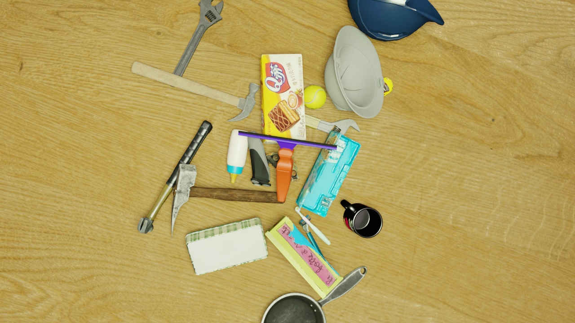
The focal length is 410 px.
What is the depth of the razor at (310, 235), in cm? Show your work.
Opposite edges: (309, 215), (324, 259)
Real size across the line of sight ≈ 13.1 cm
Apparent size = sqrt((324 - 309)^2 + (259 - 215)^2) = 46 px
Distance = focal length * real size / apparent size = 410 * 13.1 / 46 = 116.8 cm
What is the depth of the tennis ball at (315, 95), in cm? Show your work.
Opposite edges: (314, 85), (314, 109)
Real size across the line of sight ≈ 6.5 cm
Apparent size = 109 - 85 = 24 px
Distance = focal length * real size / apparent size = 410 * 6.5 / 24 = 111.0 cm
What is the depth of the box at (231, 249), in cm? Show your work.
Opposite edges: (189, 255), (264, 236)
Real size across the line of sight ≈ 20.6 cm
Apparent size = sqrt((264 - 189)^2 + (255 - 236)^2) = 77 px
Distance = focal length * real size / apparent size = 410 * 20.6 / 77 = 109.7 cm
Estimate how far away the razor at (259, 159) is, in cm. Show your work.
Opposite edges: (256, 138), (261, 185)
Real size across the line of sight ≈ 12.6 cm
Apparent size = sqrt((261 - 256)^2 + (185 - 138)^2) = 47 px
Distance = focal length * real size / apparent size = 410 * 12.6 / 47 = 109.9 cm
